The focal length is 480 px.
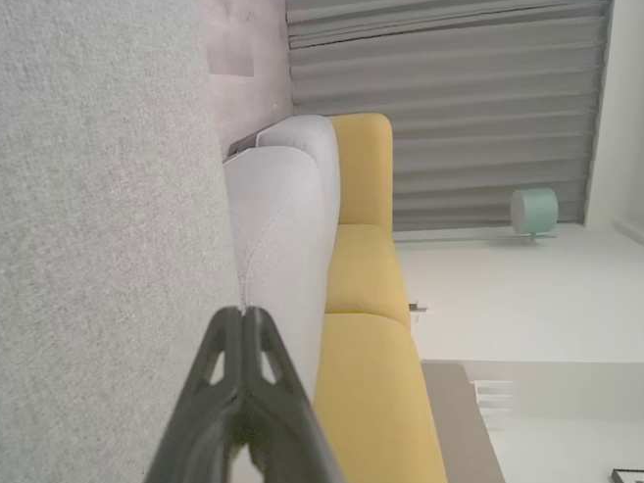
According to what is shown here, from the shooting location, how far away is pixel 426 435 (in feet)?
3.924

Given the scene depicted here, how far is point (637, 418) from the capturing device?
2075mm

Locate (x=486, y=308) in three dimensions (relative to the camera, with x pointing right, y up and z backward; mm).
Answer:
(804, -337, -2532)

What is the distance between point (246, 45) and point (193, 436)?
229.0 centimetres

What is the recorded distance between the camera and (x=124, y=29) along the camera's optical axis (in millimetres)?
215

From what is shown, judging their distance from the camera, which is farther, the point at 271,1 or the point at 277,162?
the point at 271,1

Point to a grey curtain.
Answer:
[444, 26]

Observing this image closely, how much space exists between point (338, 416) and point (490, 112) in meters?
2.869

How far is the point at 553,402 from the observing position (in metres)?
2.077

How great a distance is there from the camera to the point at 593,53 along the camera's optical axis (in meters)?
3.420

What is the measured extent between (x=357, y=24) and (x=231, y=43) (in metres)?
1.794

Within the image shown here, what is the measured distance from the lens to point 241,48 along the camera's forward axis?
6.691 feet

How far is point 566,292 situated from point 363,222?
109.9cm

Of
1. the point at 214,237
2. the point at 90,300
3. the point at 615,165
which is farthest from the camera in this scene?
the point at 615,165

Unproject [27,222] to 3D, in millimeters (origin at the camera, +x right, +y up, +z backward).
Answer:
(-92, 7, -140)

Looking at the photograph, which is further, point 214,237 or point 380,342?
point 380,342

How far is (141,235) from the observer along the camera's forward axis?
8.34 inches

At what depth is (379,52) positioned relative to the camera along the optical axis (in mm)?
3469
